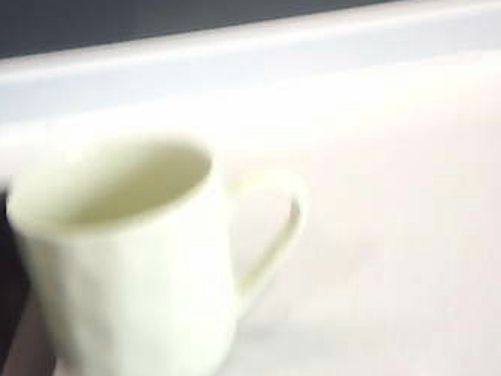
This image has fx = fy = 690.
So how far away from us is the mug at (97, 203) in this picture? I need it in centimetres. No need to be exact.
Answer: around 32 cm
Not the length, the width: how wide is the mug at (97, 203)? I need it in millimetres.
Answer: around 121 mm
